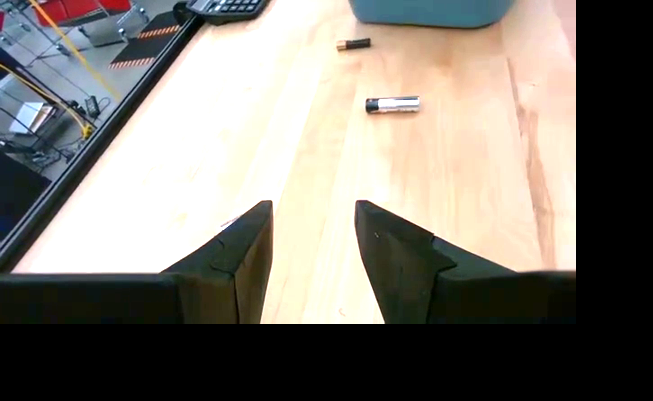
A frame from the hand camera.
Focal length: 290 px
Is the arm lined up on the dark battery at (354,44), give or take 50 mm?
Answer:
no
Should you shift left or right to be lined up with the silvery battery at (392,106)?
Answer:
right
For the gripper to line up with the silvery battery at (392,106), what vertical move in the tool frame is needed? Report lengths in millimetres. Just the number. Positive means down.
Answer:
-13
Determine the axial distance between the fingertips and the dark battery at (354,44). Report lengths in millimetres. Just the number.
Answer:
296
